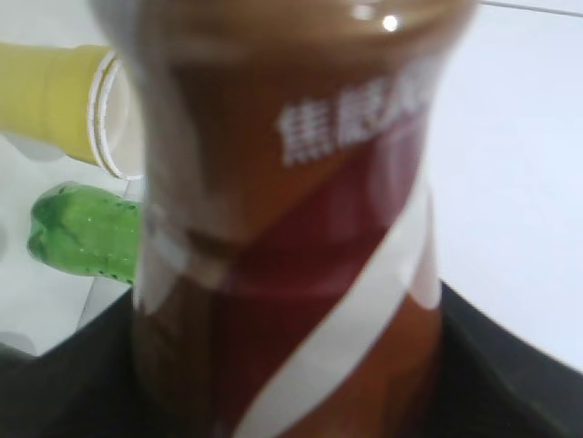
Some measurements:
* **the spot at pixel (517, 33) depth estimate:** 47.2 cm
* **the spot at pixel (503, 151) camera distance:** 47.7 cm
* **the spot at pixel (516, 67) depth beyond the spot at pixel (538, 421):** 41.5 cm
